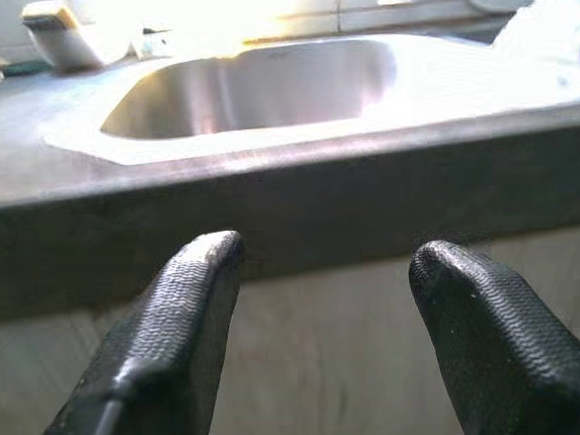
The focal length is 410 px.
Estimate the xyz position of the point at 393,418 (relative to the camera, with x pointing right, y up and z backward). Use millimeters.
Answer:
(104, -203, -412)

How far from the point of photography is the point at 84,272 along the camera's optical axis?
24.0cm

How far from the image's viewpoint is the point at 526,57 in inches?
17.84

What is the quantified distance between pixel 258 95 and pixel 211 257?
660 millimetres

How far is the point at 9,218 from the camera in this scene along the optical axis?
21.8cm

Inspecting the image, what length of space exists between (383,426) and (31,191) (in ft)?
1.245

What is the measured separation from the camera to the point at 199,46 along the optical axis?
2.222ft

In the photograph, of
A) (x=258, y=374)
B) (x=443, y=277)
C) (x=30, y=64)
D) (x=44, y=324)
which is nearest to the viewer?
(x=443, y=277)

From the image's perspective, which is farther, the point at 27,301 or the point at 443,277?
the point at 27,301

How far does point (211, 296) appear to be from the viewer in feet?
0.234

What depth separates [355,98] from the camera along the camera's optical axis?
2.333 ft

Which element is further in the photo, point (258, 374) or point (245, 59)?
point (245, 59)

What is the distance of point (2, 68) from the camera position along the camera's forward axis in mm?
633

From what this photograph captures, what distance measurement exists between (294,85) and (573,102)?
49.3 centimetres

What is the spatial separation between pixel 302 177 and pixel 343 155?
0.087ft

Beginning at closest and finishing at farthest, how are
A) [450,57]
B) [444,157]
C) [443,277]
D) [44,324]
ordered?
[443,277] < [444,157] < [44,324] < [450,57]

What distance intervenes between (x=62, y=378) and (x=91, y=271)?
0.124m

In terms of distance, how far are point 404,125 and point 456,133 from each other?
0.107ft

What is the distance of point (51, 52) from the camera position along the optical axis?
1.927 ft

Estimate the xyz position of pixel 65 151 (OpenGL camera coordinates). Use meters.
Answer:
(-0.158, 0.047, -0.290)

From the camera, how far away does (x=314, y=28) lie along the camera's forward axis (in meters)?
0.728

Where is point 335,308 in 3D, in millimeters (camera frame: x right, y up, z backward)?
(35, -69, -313)
